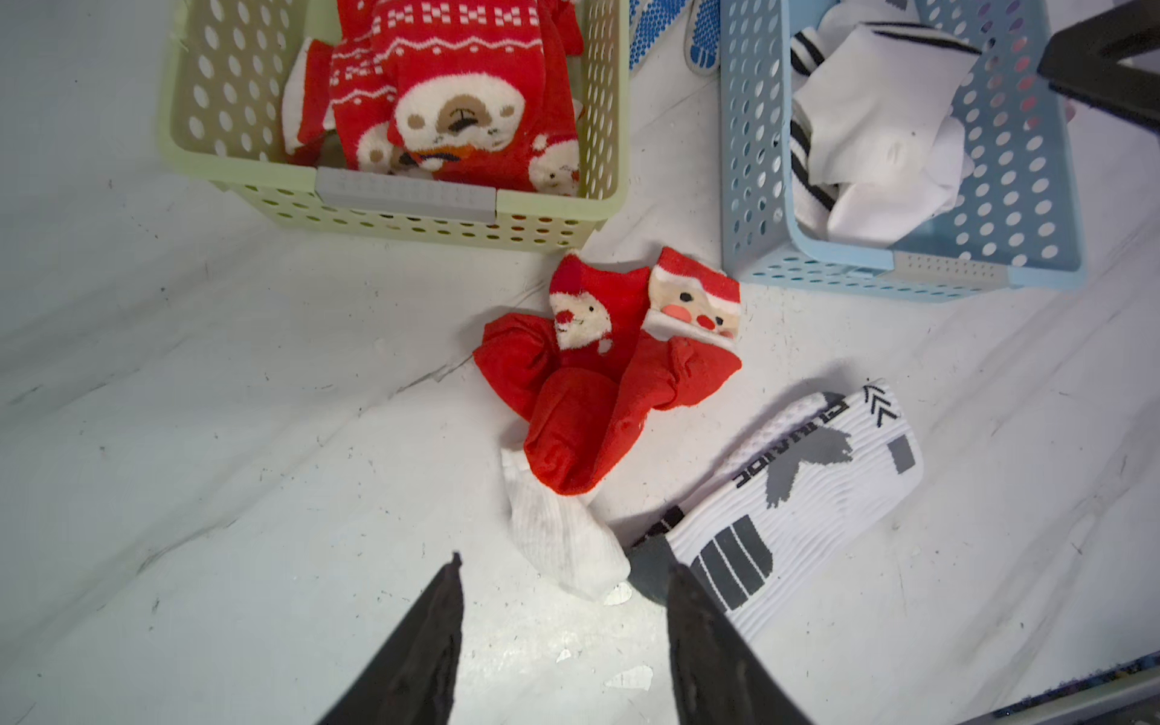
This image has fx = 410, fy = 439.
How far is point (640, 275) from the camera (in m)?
0.274
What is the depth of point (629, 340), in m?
0.262
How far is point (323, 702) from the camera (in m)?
0.222
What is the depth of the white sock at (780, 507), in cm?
27.8
